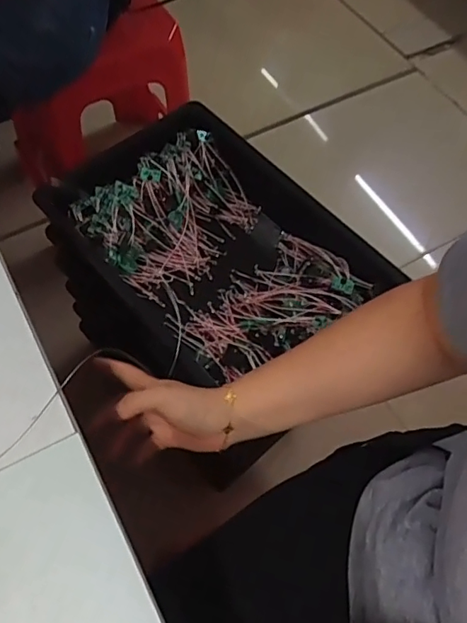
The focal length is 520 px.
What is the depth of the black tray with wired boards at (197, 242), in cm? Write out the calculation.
Endpoints: (82, 332), (315, 197)
Physical size: about 39.2 cm
Apparent size = sqrt((315 - 82)^2 + (332 - 197)^2) = 269 px
Distance from the camera = focal length * physical size / apparent size = 520 * 39.2 / 269 = 75.8 cm
